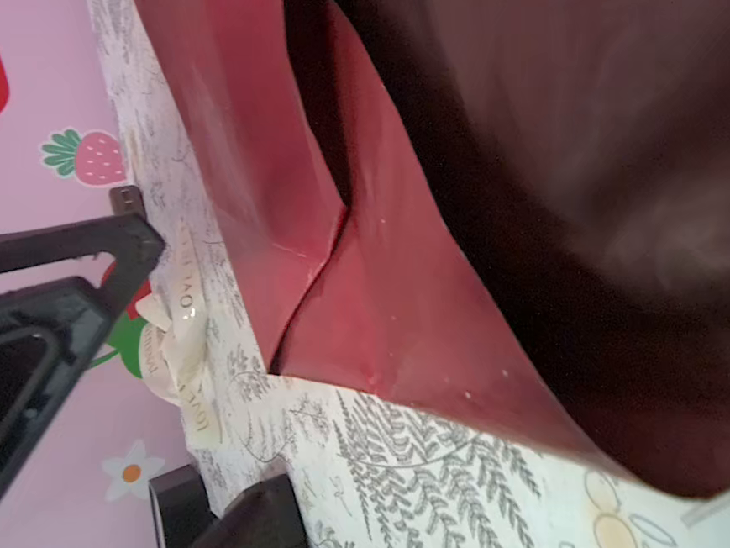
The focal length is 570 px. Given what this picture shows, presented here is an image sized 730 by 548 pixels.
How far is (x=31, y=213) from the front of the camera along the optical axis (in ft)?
2.564

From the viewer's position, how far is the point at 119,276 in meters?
0.214

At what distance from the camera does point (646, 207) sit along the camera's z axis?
0.088 metres

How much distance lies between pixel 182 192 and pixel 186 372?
193mm

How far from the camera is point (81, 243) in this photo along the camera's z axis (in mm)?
210

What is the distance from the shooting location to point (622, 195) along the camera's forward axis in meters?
0.091

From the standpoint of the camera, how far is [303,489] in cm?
34.3

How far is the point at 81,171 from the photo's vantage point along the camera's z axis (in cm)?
80.4

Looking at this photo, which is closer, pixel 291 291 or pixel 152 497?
pixel 291 291

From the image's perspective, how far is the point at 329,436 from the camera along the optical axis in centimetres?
28.4

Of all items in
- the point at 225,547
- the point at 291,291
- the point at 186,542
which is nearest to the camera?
the point at 225,547

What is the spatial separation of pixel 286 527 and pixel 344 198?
0.229 meters

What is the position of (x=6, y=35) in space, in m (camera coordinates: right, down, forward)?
(-0.416, -0.276, 0.788)

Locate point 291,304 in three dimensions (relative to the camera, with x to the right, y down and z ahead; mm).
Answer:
(-26, 10, 245)

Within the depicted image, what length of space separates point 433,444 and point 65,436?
0.687m

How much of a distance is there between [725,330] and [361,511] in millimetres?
208

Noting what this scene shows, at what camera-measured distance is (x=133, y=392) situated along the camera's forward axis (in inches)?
31.59

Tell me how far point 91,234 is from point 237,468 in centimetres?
33.0

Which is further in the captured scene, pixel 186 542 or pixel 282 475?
pixel 186 542

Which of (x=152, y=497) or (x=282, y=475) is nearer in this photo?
(x=282, y=475)

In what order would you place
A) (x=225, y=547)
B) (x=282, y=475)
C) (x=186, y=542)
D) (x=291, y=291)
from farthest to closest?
(x=186, y=542)
(x=282, y=475)
(x=291, y=291)
(x=225, y=547)

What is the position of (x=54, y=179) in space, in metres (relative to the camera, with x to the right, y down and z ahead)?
(-0.358, -0.114, 0.793)

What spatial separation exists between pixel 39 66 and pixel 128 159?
0.210 meters
